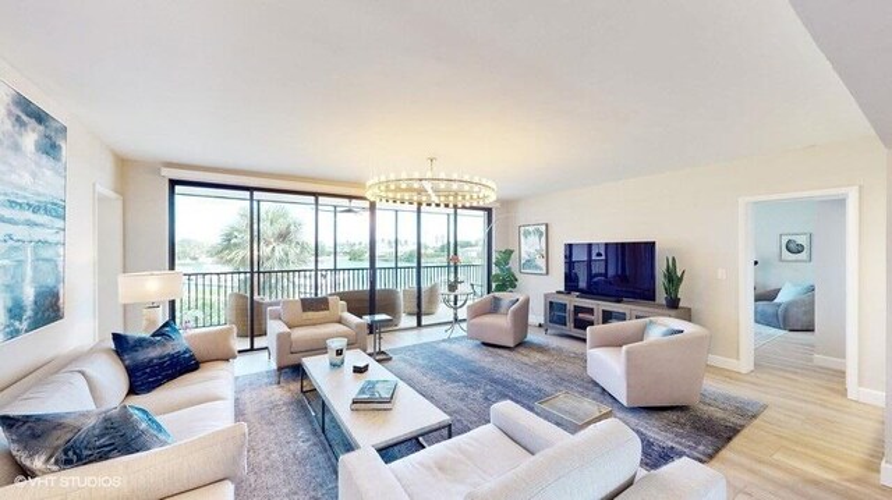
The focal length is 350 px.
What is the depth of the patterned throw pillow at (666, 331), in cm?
323.2
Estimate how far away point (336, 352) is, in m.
2.986
